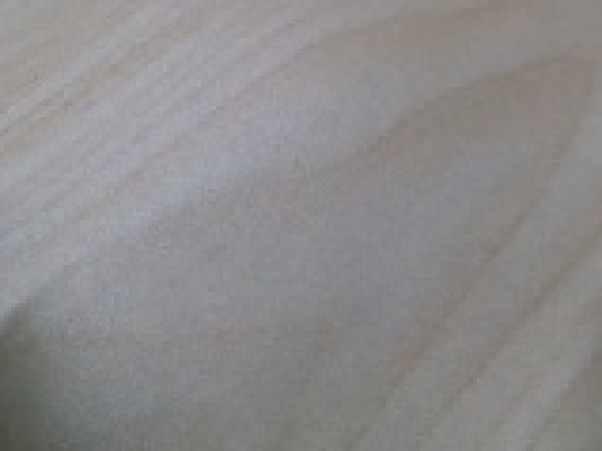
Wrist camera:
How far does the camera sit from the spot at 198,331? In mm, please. around 100 mm
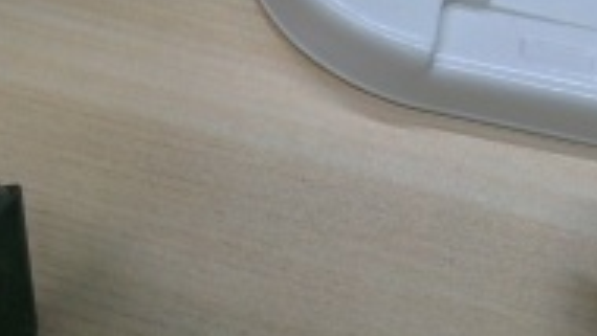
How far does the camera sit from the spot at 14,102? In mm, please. around 116 mm
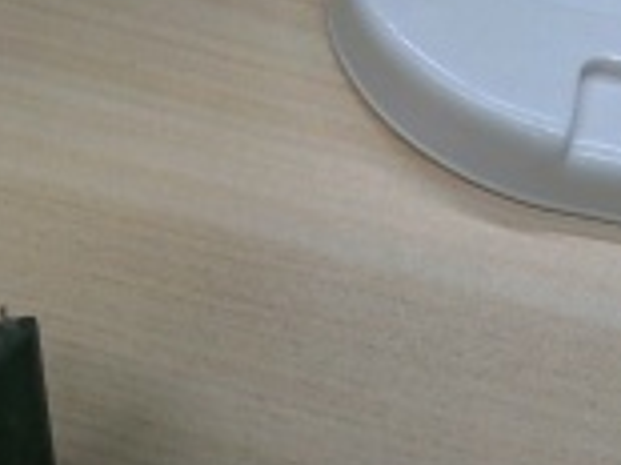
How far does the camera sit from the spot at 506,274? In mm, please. around 109 mm
